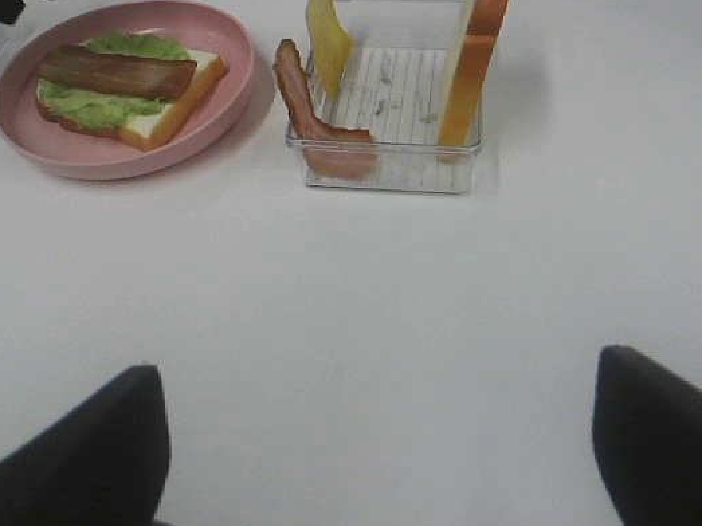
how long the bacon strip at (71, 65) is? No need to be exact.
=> About 13 cm.
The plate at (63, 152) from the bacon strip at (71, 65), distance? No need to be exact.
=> Roughly 8 cm.
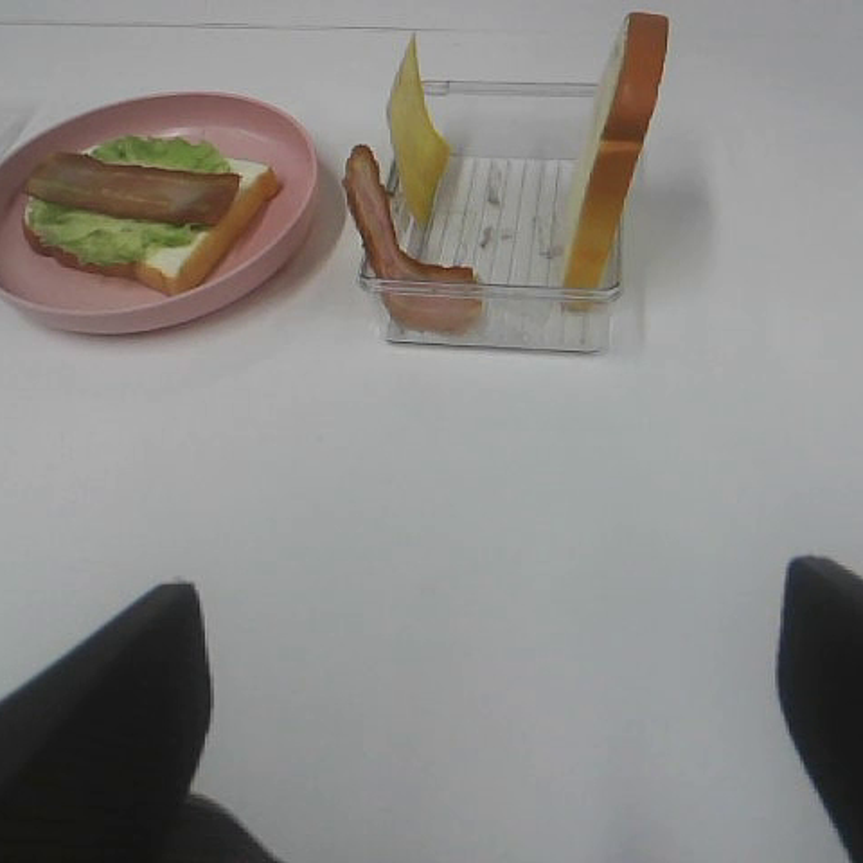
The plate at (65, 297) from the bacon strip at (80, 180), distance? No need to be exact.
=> Roughly 8 cm.
